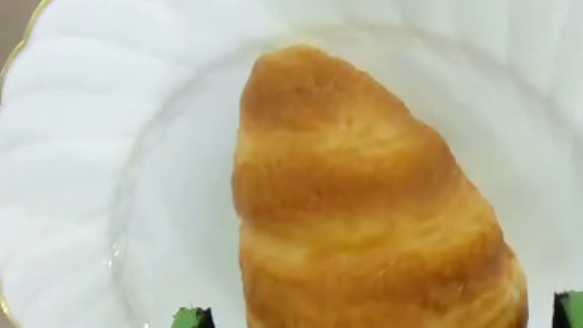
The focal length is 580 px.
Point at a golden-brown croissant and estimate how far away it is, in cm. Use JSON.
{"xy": [375, 277], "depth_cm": 11.6}
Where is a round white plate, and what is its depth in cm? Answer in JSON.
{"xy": [574, 37], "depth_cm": 12.5}
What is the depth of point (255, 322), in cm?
12.9
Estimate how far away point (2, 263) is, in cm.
15.0
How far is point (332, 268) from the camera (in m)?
0.117
